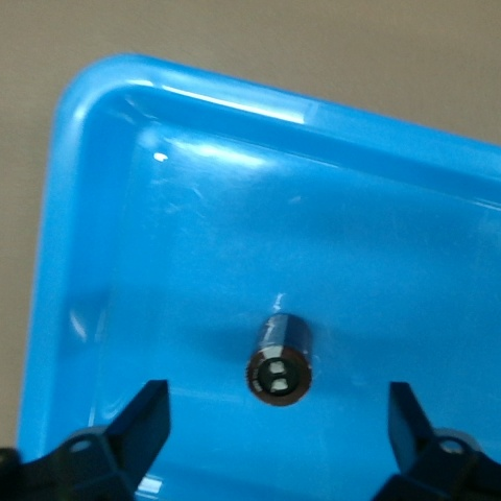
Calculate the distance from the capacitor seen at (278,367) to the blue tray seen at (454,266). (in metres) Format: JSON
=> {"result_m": 0.104}
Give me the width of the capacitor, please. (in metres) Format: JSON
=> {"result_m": 0.027}
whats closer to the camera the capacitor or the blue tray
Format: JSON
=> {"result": "capacitor"}
